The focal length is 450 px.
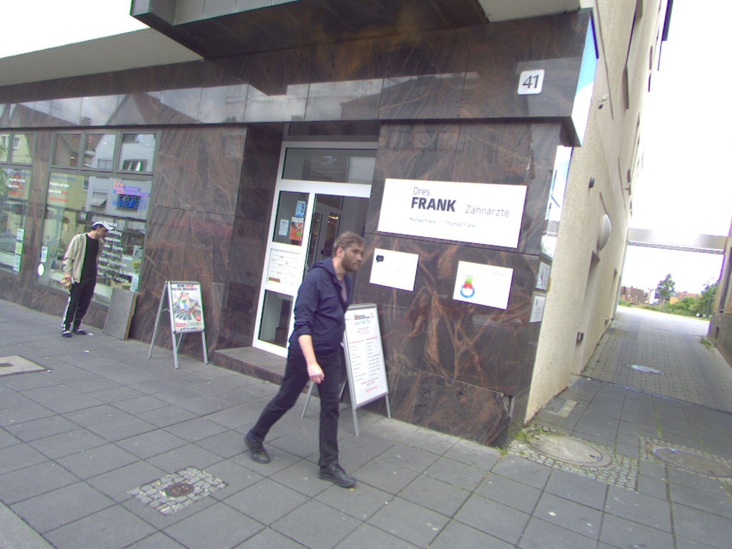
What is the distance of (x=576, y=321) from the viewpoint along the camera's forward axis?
6.83 meters

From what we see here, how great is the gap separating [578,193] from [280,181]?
151 inches

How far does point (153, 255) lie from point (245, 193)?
1960 mm

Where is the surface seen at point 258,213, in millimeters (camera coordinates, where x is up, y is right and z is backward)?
(789, -1452, -6165)

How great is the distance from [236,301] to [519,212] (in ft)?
12.4

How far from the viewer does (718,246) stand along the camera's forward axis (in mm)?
15783

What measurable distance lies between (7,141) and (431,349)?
12058mm

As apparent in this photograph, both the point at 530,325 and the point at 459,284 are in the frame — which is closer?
the point at 530,325

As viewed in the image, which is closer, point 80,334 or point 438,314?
point 438,314

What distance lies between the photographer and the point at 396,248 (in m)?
4.60

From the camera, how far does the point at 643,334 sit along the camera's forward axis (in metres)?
14.7

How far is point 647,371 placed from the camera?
995 cm

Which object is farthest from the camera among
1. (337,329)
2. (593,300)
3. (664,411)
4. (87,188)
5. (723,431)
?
(87,188)

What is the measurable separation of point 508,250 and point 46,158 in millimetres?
8841

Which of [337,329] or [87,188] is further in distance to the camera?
[87,188]

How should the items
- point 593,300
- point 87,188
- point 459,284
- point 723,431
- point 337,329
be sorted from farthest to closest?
point 87,188, point 593,300, point 723,431, point 459,284, point 337,329

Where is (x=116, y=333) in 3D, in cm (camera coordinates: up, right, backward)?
(-87, -378, -686)

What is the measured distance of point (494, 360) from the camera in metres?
4.00

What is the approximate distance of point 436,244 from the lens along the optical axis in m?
4.42

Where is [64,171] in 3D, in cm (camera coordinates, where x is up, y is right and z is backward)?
(177, -542, -821)

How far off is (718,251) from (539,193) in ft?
53.3

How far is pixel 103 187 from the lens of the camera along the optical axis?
42.0ft

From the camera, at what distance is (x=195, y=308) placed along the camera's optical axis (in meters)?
5.89
